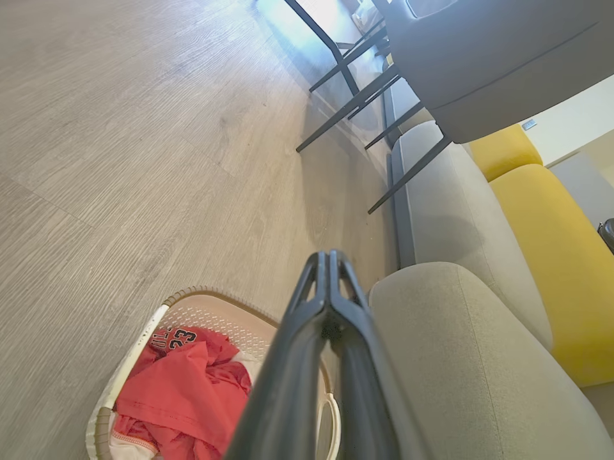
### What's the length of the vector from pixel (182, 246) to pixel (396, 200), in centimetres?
103.6 cm.

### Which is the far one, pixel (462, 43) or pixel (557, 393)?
Pixel (462, 43).

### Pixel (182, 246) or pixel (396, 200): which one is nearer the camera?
Pixel (182, 246).

